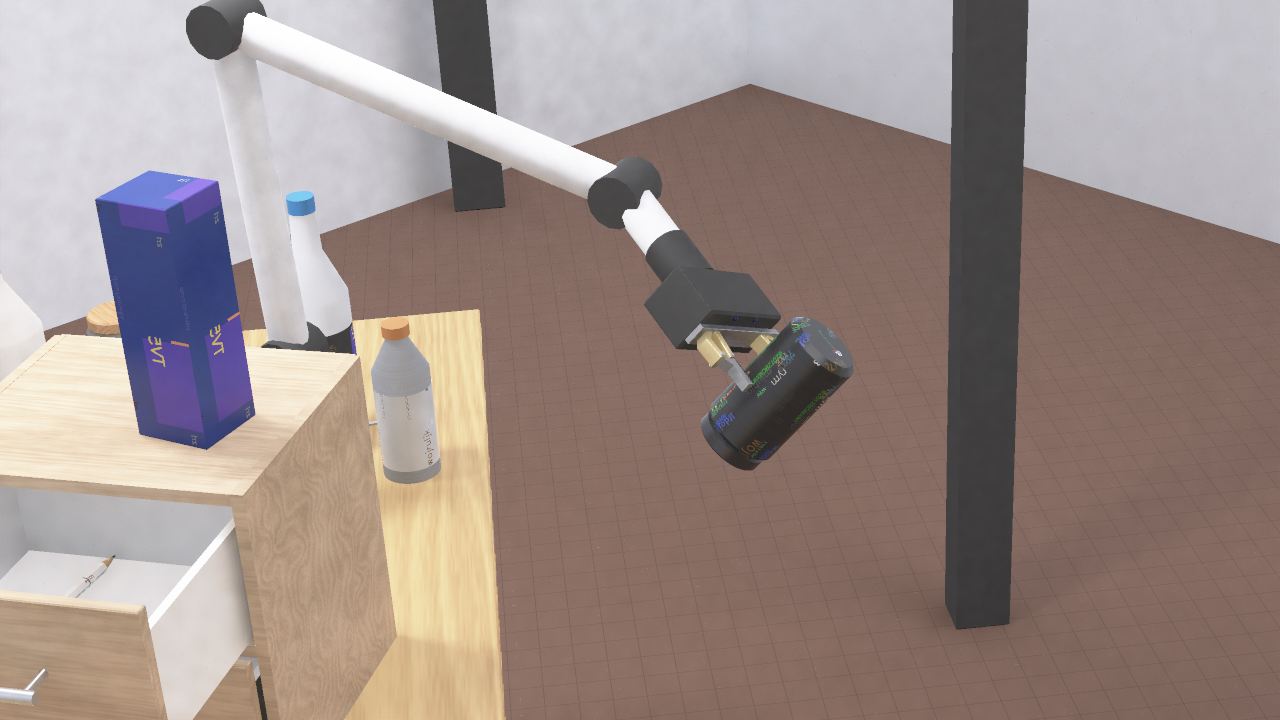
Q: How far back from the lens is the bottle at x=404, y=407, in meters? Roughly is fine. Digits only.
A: 2.2
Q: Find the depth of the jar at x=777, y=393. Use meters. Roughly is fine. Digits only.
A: 1.8
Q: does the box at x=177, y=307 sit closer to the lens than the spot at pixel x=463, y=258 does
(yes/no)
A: Yes
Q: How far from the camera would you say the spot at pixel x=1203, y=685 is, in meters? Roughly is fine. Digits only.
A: 3.2
